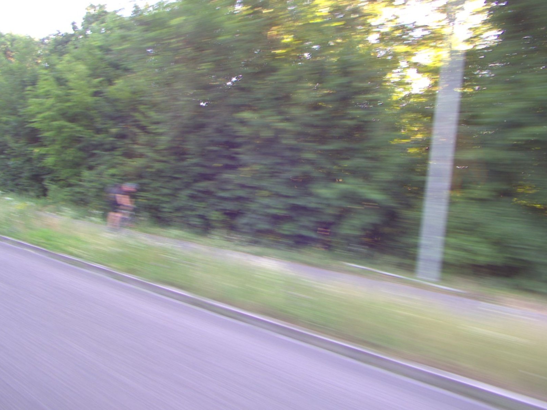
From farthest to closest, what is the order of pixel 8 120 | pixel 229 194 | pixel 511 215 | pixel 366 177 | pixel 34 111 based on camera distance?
pixel 8 120 → pixel 34 111 → pixel 229 194 → pixel 366 177 → pixel 511 215

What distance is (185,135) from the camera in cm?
1394

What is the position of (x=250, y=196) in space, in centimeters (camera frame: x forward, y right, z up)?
(1139, -80, 25)

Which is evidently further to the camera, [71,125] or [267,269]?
[71,125]

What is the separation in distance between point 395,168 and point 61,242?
8557 mm

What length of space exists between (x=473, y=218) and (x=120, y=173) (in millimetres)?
12469

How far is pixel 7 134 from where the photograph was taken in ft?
59.9

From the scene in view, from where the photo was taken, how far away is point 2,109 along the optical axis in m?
18.6

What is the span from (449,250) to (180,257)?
6.47 metres

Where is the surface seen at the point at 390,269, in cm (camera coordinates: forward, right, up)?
(932, 317, -170)

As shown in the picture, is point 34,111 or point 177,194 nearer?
point 177,194

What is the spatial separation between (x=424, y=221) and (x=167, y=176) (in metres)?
9.39

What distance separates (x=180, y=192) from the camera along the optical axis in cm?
1286

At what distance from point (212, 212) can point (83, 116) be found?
887 cm

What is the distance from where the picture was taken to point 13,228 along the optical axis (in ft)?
29.5

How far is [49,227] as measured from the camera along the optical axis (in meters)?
9.65

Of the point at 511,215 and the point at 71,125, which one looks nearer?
the point at 511,215

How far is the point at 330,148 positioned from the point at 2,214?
33.0 ft

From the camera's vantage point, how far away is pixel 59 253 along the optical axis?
7.33 metres

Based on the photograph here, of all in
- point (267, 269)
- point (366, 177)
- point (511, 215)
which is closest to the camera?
point (267, 269)

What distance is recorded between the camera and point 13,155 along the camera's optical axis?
768 inches

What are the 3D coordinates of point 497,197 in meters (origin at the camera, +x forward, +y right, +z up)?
(8.90, 5.70, 0.18)

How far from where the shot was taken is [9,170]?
64.8 ft
